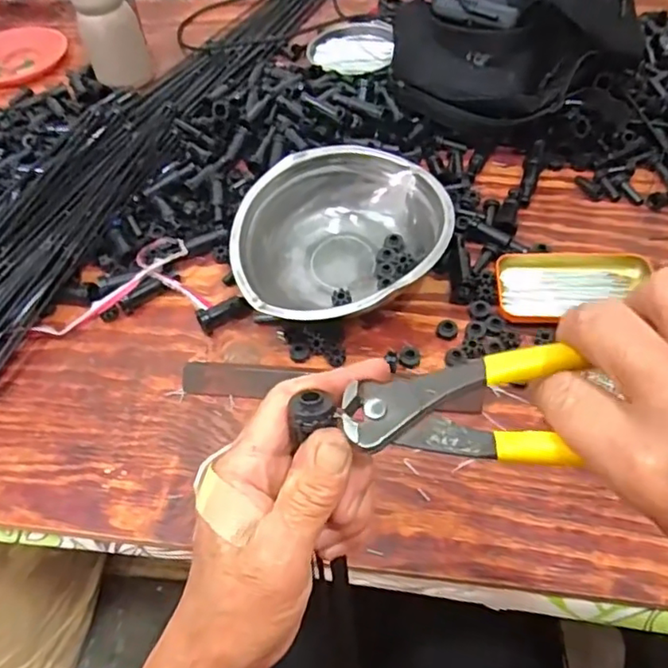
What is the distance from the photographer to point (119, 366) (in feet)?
1.905

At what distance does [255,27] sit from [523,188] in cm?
57.4

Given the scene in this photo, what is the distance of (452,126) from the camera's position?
73.7 cm

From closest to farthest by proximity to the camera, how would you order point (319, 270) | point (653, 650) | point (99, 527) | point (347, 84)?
point (99, 527)
point (319, 270)
point (347, 84)
point (653, 650)

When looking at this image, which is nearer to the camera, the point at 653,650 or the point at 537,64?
the point at 537,64

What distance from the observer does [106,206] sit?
0.678 meters

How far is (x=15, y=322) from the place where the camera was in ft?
1.955

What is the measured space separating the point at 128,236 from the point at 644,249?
0.556 m

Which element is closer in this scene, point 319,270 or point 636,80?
point 319,270

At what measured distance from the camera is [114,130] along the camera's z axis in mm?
725

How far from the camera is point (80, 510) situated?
1.604ft

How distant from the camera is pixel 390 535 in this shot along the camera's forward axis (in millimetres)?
460

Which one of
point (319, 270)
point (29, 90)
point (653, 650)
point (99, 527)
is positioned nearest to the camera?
point (99, 527)

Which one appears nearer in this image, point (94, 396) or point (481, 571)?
point (481, 571)

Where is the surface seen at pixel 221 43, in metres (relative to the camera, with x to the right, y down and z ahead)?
(-0.178, -0.459, 0.947)

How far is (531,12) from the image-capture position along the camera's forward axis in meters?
0.667

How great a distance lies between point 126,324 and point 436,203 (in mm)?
336

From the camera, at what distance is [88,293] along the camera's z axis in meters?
0.617

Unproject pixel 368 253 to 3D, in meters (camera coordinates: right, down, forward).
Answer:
(0.036, -0.083, 0.619)

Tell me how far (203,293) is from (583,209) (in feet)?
1.389

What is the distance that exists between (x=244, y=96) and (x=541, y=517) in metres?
0.632

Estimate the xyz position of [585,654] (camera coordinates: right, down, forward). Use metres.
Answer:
(0.438, 0.558, 1.045)

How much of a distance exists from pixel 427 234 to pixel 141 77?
1.861 feet
